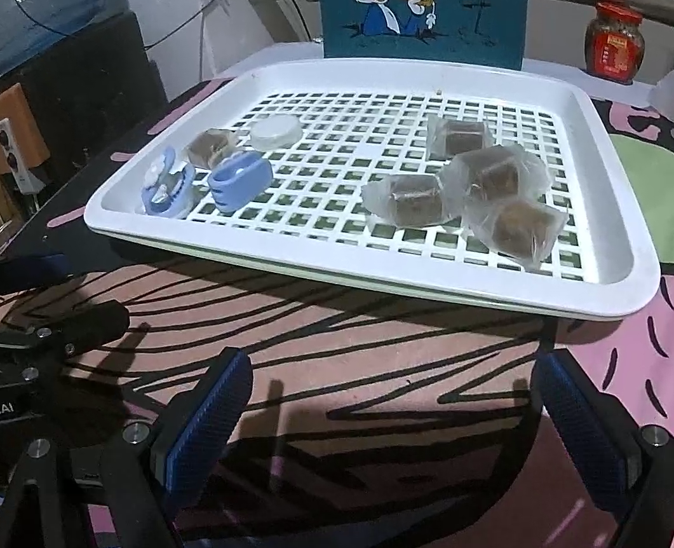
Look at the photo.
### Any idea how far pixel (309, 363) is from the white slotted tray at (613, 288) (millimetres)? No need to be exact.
Estimated: 127 millimetres.

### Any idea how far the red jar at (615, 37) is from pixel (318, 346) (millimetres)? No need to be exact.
Estimated: 485 millimetres.

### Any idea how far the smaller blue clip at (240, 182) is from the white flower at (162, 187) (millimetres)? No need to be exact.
Estimated: 49 millimetres.

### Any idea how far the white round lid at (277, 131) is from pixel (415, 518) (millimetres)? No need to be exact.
Estimated: 248 millimetres.

